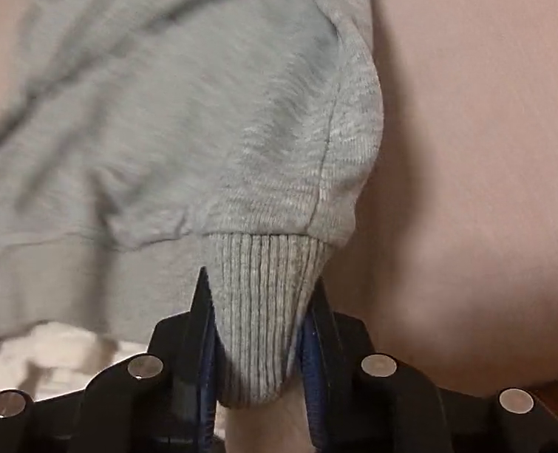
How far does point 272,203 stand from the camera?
0.109m

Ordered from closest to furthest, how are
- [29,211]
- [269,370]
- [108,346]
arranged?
[269,370] → [108,346] → [29,211]

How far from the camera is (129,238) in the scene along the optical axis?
0.208 m

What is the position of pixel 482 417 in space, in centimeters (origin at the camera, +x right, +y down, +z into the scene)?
(3.8, 3.7, 7.4)

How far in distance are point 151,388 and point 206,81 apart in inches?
7.16

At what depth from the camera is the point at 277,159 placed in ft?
0.419

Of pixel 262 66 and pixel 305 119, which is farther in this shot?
pixel 262 66

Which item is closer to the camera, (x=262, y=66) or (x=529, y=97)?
(x=529, y=97)

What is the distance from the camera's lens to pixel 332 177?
0.121m

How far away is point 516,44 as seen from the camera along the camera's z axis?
0.517ft

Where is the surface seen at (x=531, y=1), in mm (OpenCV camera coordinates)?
(112, -94, 159)

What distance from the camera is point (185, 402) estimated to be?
0.253ft

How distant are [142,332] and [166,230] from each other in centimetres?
4.7

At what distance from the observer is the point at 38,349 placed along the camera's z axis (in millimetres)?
204

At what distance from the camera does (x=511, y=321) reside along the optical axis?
0.132m

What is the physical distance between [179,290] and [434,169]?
11.2cm

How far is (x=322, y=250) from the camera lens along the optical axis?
4.31 inches

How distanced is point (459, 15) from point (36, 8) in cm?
36.3

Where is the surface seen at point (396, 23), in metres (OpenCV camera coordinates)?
(0.055, -0.091, 0.189)

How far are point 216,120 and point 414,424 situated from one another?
173 mm

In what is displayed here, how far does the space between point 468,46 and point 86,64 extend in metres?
0.240

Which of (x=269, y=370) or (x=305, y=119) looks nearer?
(x=269, y=370)

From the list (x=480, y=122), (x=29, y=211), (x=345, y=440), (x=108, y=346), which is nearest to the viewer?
(x=345, y=440)
